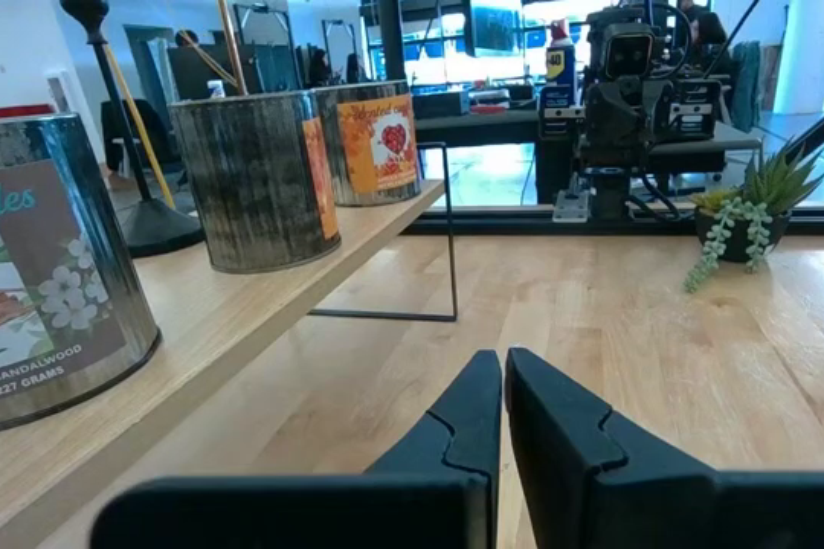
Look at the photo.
### For the next grasp on the black candle stick holder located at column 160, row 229, shift left or shift right?
Left

### What's the remaining forward stroke to the black candle stick holder?
21.6 cm

